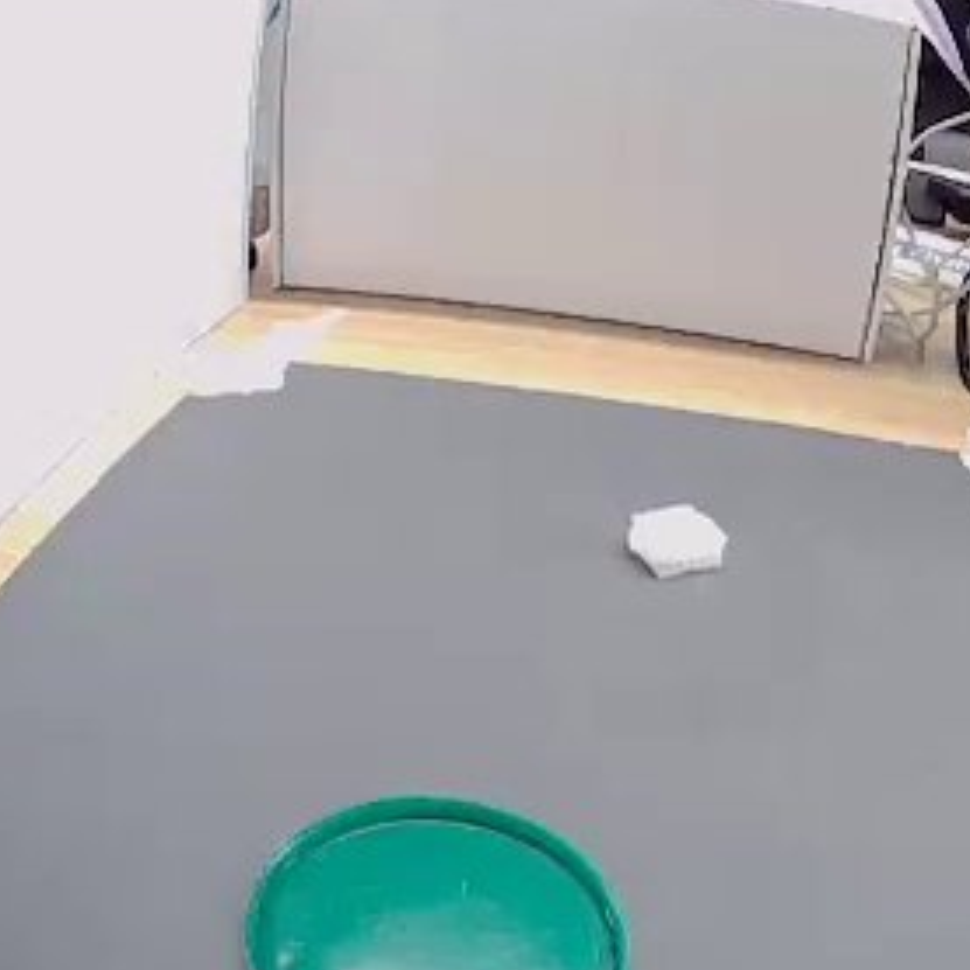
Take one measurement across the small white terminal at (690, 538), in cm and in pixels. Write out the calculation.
True size ≈ 3.4 cm
Edge pixels: (629, 549), (726, 533)
Size in the image = √((726 - 629)² + (549 - 533)²) = 98 px
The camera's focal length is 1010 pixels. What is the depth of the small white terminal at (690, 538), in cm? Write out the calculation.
Distance from the camera = focal length × true size / size in the image = 1010 × 3.4 / 98 = 35.0 cm
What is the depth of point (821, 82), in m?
0.443
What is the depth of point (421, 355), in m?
0.478
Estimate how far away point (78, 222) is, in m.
0.346
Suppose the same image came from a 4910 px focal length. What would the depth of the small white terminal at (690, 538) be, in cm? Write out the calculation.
Distance from the camera = focal length × true size / size in the image = 4910 × 3.4 / 98 = 170.3 cm
